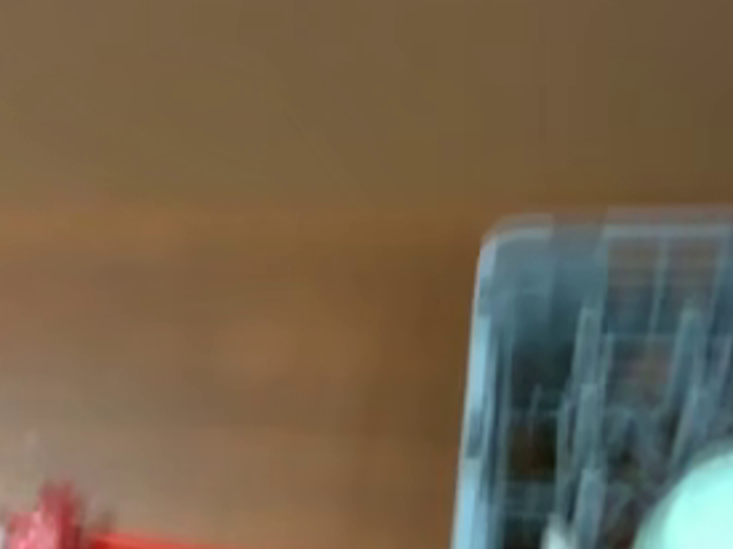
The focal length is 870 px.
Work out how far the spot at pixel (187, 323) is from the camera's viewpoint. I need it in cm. About 66.0 cm from the camera.
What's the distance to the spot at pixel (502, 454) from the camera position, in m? About 0.519 m from the camera.
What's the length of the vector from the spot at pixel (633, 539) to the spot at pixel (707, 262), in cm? That's roughly 16.4 cm.
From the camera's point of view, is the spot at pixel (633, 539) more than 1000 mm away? no
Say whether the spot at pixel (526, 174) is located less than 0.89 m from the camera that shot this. yes
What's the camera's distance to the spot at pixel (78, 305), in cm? Roughly 69.5 cm.
